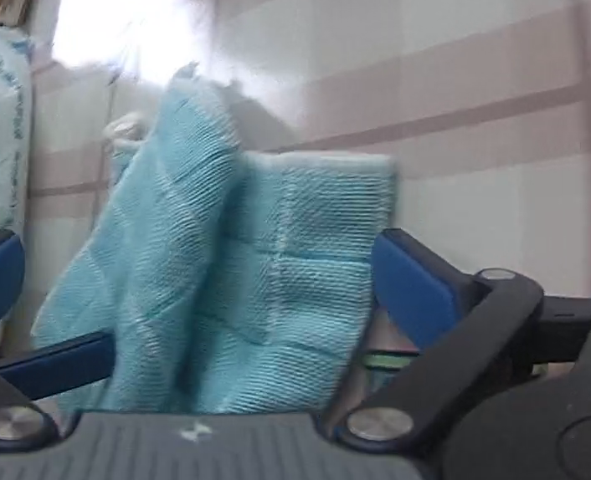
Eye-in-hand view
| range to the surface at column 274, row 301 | 18.1 cm. |
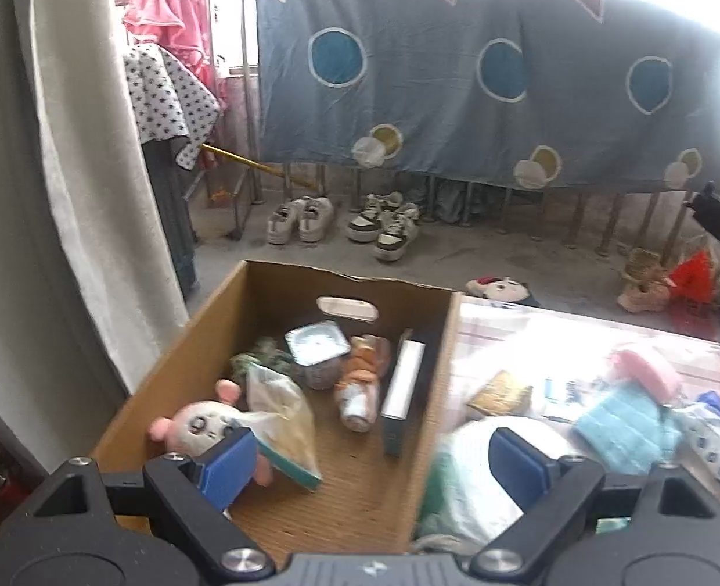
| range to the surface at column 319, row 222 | 155.6 cm. |
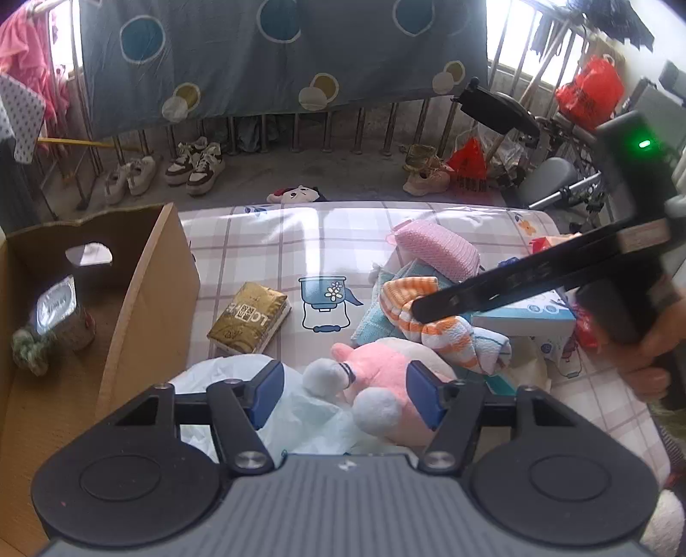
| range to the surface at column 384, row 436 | 16.3 cm. |
